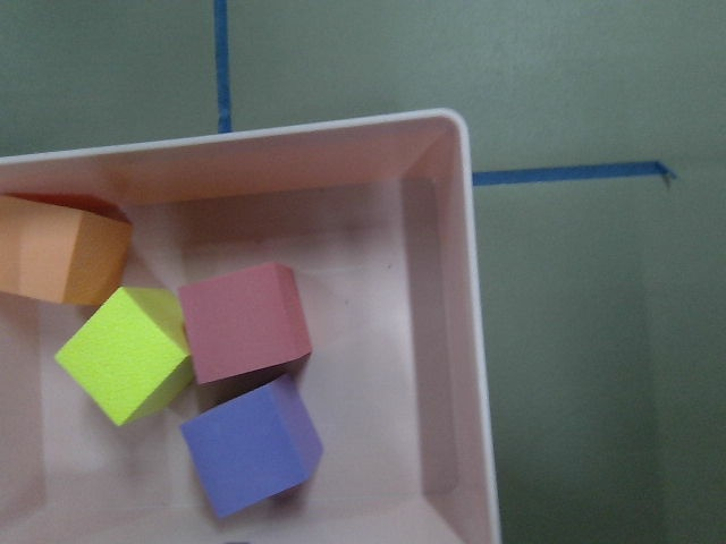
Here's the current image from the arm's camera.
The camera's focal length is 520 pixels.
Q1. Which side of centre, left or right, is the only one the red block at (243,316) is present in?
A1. Left

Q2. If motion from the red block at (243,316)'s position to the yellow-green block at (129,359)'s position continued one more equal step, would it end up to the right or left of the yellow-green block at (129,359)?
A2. Left

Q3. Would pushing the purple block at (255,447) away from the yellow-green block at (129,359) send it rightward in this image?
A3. Yes

